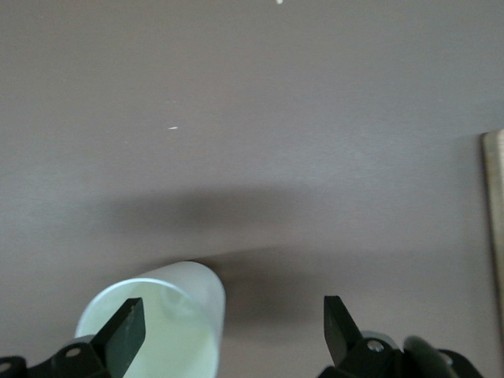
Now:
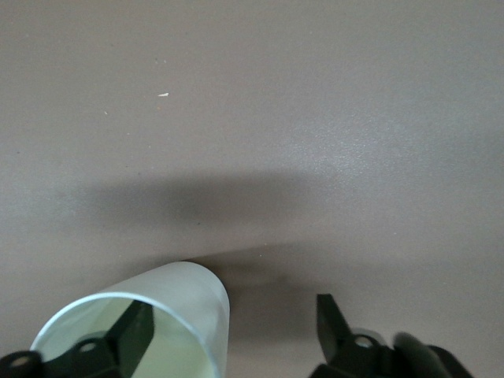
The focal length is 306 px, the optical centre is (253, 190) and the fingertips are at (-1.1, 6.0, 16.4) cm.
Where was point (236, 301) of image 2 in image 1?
[231, 294]
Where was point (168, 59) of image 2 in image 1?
[176, 100]
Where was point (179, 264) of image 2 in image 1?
[184, 264]
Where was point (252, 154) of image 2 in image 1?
[243, 175]
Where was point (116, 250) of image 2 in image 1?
[133, 252]
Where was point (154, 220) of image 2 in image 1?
[165, 228]
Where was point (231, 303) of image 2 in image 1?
[228, 295]
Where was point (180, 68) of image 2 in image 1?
[186, 107]
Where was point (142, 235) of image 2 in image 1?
[155, 239]
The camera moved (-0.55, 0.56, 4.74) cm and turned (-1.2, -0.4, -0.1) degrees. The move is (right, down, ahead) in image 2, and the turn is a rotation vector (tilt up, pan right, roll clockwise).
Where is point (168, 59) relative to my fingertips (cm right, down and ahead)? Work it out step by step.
In image 1: (176, 100)
Lens distortion: small
Corrected for the turn = (176, 100) rotated by (1.2, 0.4, 0.1) degrees = (178, 93)
Shift in y = 93 - 59 = 34 px
Pixels from centre = 93 - 190 = -97 px
Depth = (focal length * move down - pixels from centre * move ahead) / shift = (306 * 0.56 - (-97) * 4.74) / 34 = (171.36 - (-459.78)) / 34 = 631.14 / 34 = 18.6 cm
Right of the camera = (x - centre x) * depth / focal length = (168 - 253) * 18.6 / 306 = -5.2 cm
Down from the camera = (y - centre y) * depth / focal length = (59 - 190) * 18.6 / 306 = -8.0 cm
Offset = (right, down, depth) - fingertips = (-5.2, -8.0, 18.6) - (-1.1, 6.0, 16.4) = (-4.1, -14.0, 2.2) cm
Between the fingers? no
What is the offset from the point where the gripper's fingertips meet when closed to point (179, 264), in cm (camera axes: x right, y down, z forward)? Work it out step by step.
In image 1: (184, 264)
Lens distortion: small
Corrected for the turn = (184, 264) rotated by (1.2, 0.4, 0.1) degrees = (186, 257)
Shift in x = 186 - 179 = 7 px, too small to triangulate
Depth by eye ~ 17.8 cm
Right of the camera = (x - centre x) * depth / focal length = (179 - 253) * 17.8 / 306 = -4.3 cm
Down from the camera = (y - centre y) * depth / focal length = (264 - 190) * 17.8 / 306 = 4.3 cm
Offset = (right, down, depth) - fingertips = (-4.3, 4.3, 17.8) - (-1.1, 6.0, 16.4) = (-3.2, -1.7, 1.4) cm
Between the fingers? no
